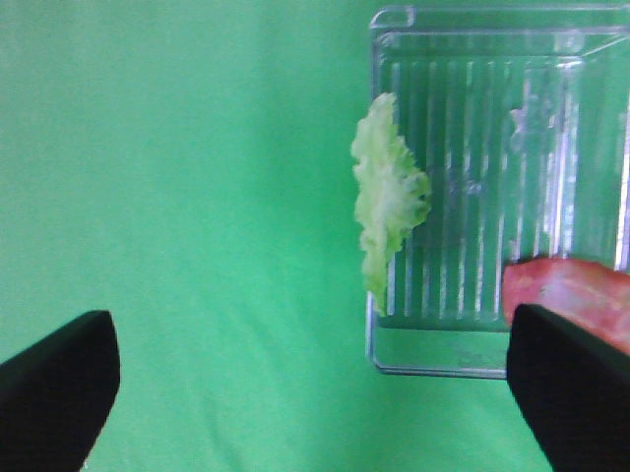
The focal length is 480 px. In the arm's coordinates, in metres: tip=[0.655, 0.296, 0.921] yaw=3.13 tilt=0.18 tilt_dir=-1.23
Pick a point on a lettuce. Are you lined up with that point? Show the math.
Lettuce: pixel (392, 206)
Going straight down, the gripper lands at: (326, 208)
Offset right in the image ≈ 0.041 m
Offset up in the image ≈ 0.003 m
Image right, in the arm's axes = (cos(yaw), sin(yaw)) = (cos(3.13), sin(3.13)) = (-1.000, 0.012)
Image up, in the arm's axes = (-sin(yaw), cos(yaw)) = (-0.012, -1.000)
Move = offset right × image right + offset up × image up = 0.041 × (-1.000, 0.012) + 0.003 × (-0.012, -1.000) = (-0.041, -0.003) m
New position = tip + move = (0.655, 0.296) + (-0.041, -0.003) = (0.614, 0.293) m
Length of the move = √((-0.041)² + (-0.003)²) = 0.041 m
Lined up (within 0.02 m)? 0.041 ≥ 0.02, so no
